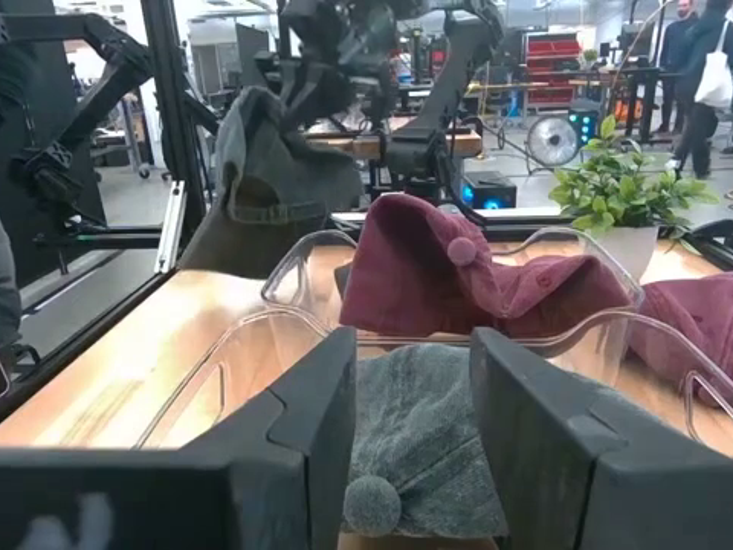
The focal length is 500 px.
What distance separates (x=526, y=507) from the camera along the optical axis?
7.8 cm

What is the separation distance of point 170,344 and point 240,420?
1.595ft

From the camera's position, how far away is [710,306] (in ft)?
1.36

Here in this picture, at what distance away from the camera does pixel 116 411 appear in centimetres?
40.3

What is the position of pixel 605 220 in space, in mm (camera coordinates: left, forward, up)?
(-263, 544, 60)

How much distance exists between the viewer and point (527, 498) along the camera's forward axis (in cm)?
7.7

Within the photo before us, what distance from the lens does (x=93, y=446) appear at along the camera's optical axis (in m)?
0.36

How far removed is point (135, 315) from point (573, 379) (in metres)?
0.59

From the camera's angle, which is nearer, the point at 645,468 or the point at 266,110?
the point at 645,468

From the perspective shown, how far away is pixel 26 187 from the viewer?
0.80m

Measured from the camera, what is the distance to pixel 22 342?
46.3 centimetres

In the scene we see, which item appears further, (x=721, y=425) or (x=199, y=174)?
(x=199, y=174)

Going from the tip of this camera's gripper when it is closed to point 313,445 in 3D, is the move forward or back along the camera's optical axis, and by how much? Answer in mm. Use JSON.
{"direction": "back", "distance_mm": 48}

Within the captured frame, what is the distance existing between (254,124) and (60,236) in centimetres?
55.5

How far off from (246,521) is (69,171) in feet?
3.12

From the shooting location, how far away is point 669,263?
64.1cm

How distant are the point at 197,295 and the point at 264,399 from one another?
23.30 inches

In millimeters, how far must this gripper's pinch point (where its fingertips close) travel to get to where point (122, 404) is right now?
384

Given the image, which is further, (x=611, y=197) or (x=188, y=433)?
(x=611, y=197)

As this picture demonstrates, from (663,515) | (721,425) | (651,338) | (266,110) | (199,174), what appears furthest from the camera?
(199,174)

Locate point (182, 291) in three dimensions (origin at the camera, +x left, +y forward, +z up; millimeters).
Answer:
(241, 647, -21)

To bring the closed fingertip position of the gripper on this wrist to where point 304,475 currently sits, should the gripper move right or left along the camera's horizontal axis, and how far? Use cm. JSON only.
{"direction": "left", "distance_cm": 1.7}

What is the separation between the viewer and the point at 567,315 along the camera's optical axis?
1.015 ft

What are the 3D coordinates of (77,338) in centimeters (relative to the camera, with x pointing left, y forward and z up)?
(30.9, 52.4, -6.8)

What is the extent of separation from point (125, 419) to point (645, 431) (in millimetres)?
413

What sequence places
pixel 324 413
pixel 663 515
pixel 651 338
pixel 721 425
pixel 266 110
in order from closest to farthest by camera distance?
pixel 663 515 < pixel 324 413 < pixel 721 425 < pixel 651 338 < pixel 266 110

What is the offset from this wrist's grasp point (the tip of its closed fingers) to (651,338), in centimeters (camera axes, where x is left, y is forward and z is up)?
(-22.8, 30.4, -3.4)
